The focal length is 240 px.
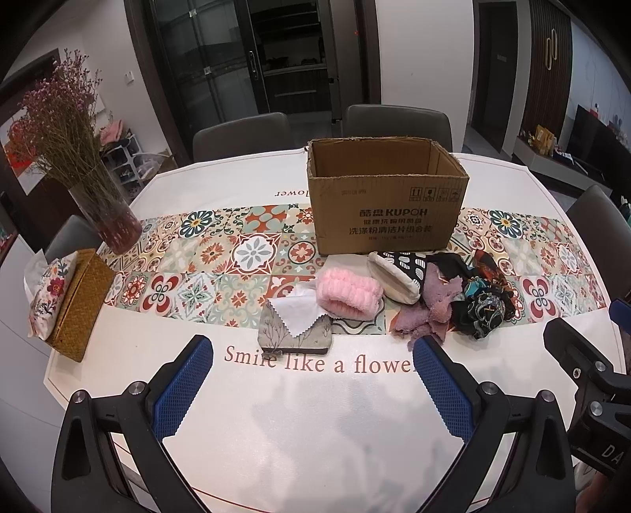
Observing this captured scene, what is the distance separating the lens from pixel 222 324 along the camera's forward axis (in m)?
0.36

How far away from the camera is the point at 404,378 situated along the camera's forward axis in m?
0.28

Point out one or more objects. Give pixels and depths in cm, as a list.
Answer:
- pink fluffy headband (350, 293): 30.7 cm
- purple fuzzy cloth (429, 312): 30.2 cm
- white cloth (298, 315): 33.1 cm
- open cardboard box (389, 197): 31.3 cm
- black-and-white pouch (398, 276): 30.6 cm
- grey pouch (295, 335): 32.6 cm

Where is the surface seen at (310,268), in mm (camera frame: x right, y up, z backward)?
(-4, -1, -407)

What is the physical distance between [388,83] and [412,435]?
5.166 feet

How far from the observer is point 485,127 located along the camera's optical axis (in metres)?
2.29

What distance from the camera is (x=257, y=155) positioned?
2.348ft

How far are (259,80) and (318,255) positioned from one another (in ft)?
4.77

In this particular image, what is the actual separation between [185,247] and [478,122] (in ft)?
12.89

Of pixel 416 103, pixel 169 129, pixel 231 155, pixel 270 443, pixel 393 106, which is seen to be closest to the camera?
pixel 270 443

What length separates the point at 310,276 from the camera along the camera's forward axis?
1.306 ft

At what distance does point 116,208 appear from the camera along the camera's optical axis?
1.508 ft

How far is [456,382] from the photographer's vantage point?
70mm

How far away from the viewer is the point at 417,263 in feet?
1.07

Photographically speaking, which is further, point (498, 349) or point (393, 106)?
point (393, 106)

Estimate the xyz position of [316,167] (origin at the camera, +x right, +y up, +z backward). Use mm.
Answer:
(7, 189, -427)

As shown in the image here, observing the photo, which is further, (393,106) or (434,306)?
(393,106)

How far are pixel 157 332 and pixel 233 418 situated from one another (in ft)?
0.70
